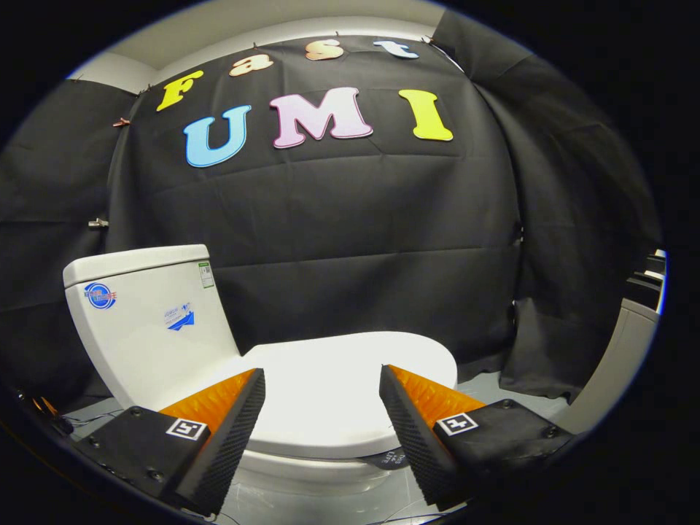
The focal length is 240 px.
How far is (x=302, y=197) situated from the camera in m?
0.737

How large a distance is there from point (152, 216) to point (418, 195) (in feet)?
3.357

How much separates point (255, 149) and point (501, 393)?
1338 mm

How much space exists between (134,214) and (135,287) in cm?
77.1

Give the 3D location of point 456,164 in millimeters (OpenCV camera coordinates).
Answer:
(399, -409, 744)

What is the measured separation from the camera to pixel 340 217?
29.52 inches

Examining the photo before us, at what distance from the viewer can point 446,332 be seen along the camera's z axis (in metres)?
0.799

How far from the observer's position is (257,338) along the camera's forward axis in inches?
30.63

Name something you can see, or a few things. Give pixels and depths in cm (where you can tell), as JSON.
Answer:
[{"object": "closed white toilet lid", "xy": [337, 386]}, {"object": "tank", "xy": [148, 329], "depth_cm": 28.1}, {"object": "black cloth wall", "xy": [322, 241], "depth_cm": 75.6}]

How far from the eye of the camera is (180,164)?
0.692 meters

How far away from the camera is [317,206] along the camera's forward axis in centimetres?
74.3

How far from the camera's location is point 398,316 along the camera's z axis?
2.578 feet

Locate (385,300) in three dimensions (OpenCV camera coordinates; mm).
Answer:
(119, 142, 780)

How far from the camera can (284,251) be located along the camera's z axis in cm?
75.4

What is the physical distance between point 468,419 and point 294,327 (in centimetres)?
77.6
